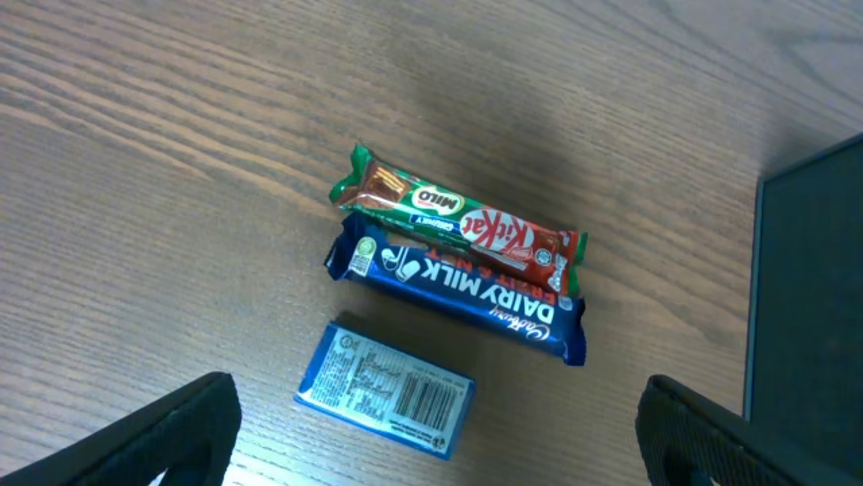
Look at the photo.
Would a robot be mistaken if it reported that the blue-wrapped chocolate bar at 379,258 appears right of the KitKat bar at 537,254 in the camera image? yes
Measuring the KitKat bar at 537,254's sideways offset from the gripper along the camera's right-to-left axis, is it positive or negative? negative
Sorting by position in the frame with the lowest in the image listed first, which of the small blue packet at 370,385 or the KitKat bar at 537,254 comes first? the small blue packet
